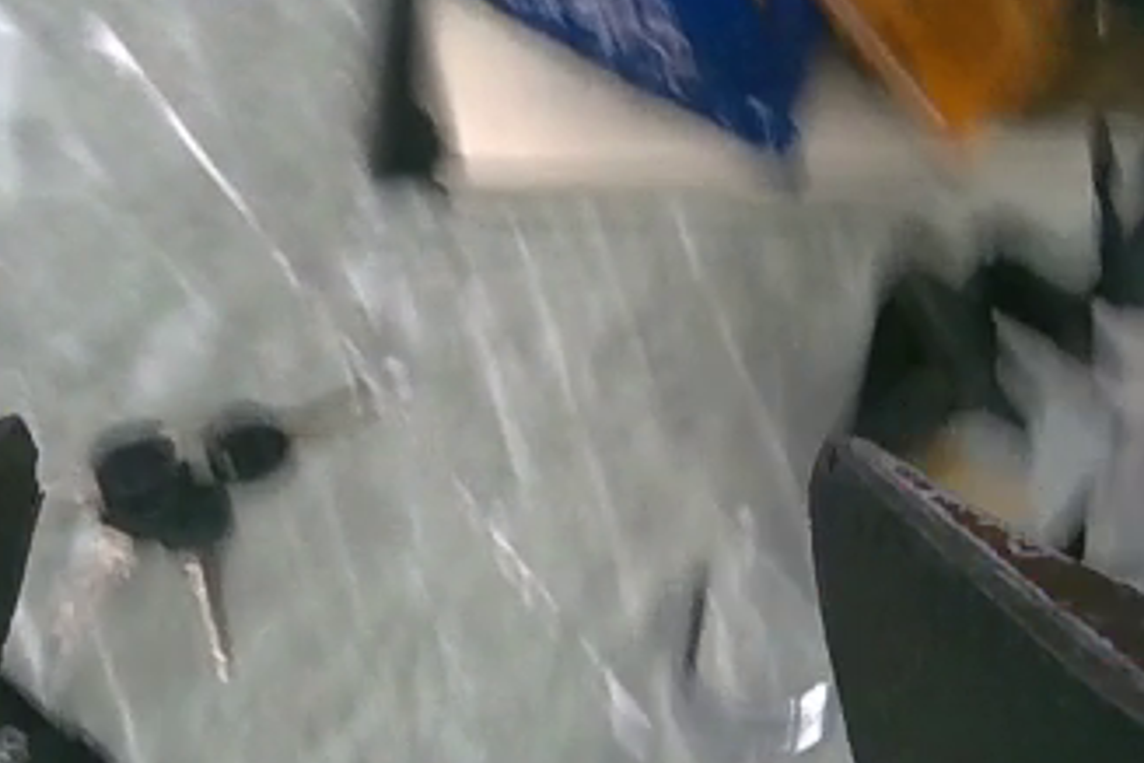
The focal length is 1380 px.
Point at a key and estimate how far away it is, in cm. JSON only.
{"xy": [250, 442], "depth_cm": 45.0}
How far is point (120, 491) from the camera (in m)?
0.421
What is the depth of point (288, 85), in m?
0.525
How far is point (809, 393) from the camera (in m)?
0.541
